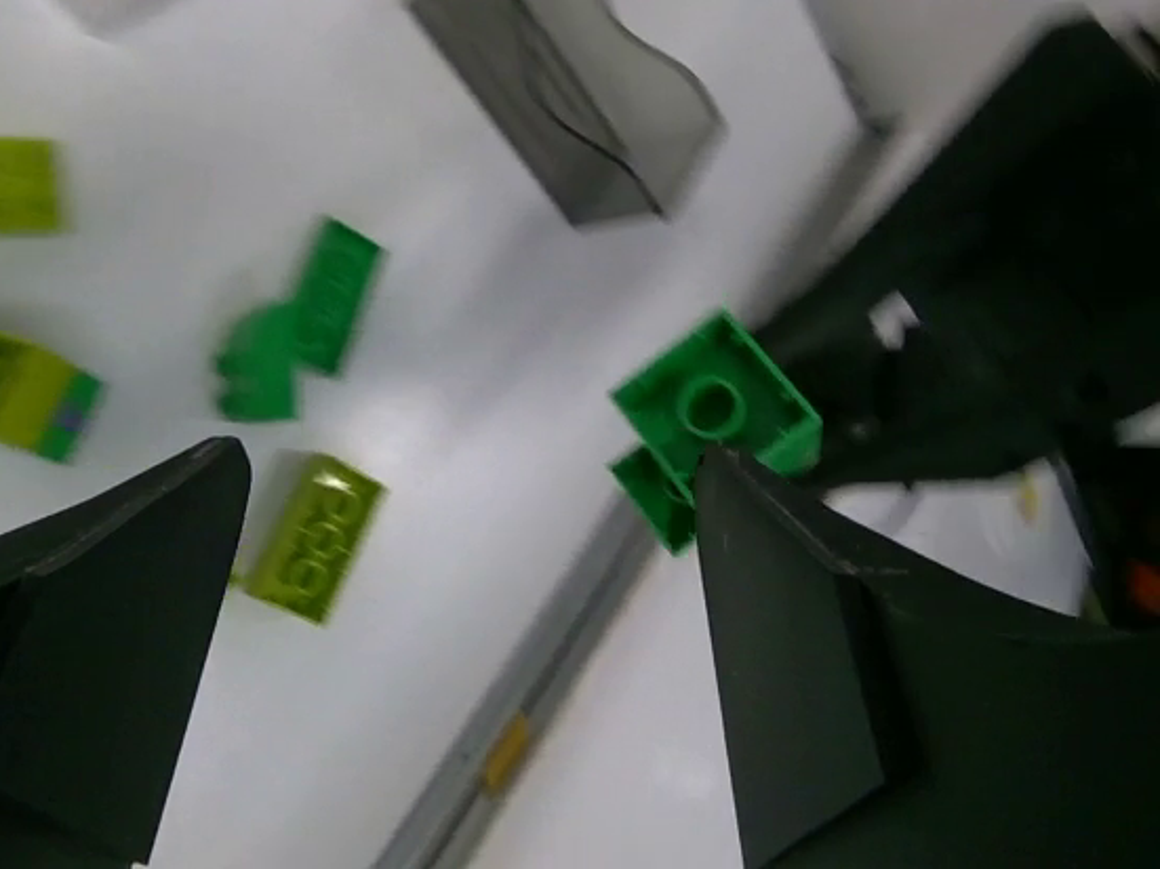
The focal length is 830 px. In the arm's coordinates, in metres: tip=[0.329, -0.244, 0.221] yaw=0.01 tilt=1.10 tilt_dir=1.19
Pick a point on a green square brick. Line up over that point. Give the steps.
Green square brick: at (7, 175)
Spot straight below the gripper: (146, 452)
Gap right in the image ≈ -0.054 m
Gap up in the image ≈ 0.093 m
Image right, in the arm's axes = (cos(yaw), sin(yaw)) = (cos(0.01), sin(0.01)) = (1.000, 0.010)
Image up, in the arm's axes = (-sin(yaw), cos(yaw)) = (-0.010, 1.000)
Move = gap right · image right + gap up · image up = -0.054 · (1.000, 0.010) + 0.093 · (-0.010, 1.000) = (-0.055, 0.092) m
New position = tip + move = (0.329, -0.244) + (-0.055, 0.092) = (0.274, -0.152) m
Length of the move = √((-0.055)² + 0.092²) = 0.107 m
Lined up already (within 0.02 m)? 0.107 ≥ 0.02, so no
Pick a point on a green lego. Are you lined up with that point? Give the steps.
Green lego: at (302, 573)
Spot straight below the gripper: (146, 452)
Gap right in the image ≈ 0.060 m
Gap up in the image ≈ -0.049 m
Image right, in the arm's axes = (cos(yaw), sin(yaw)) = (cos(0.01), sin(0.01)) = (1.000, 0.010)
Image up, in the arm's axes = (-sin(yaw), cos(yaw)) = (-0.010, 1.000)
Move = gap right · image right + gap up · image up = 0.060 · (1.000, 0.010) + (-0.049) · (-0.010, 1.000) = (0.060, -0.048) m
New position = tip + move = (0.329, -0.244) + (0.060, -0.048) = (0.389, -0.292) m
Length of the move = √(0.060² + (-0.048)²) = 0.077 m
Lined up (within 0.02 m)? 0.077 ≥ 0.02, so no
